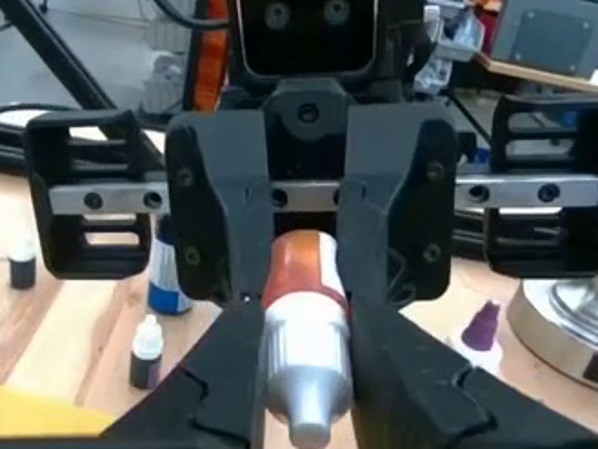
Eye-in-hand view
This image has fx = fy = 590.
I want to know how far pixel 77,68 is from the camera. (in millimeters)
501 mm.

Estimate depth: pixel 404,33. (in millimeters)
Looks like 201 mm.

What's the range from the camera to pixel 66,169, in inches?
7.7 in, roughly.

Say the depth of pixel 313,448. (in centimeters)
It's about 8.8 cm away.

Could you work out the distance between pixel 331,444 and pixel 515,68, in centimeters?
The distance is about 190.0 cm.

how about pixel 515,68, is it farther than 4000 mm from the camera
Nope.

